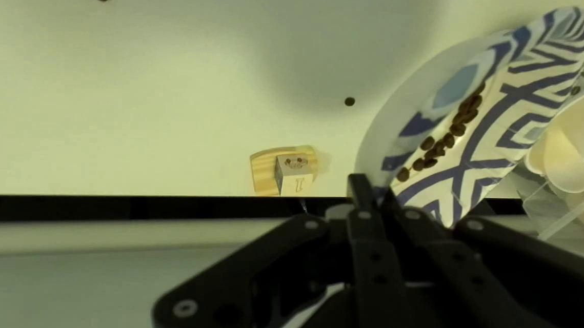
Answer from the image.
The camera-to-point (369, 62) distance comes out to 330 millimeters.
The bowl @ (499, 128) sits 204 millimeters from the camera.
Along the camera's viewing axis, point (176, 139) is 344 millimeters out.
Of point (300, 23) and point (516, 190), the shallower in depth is point (300, 23).
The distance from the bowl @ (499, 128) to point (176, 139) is 260 millimeters.
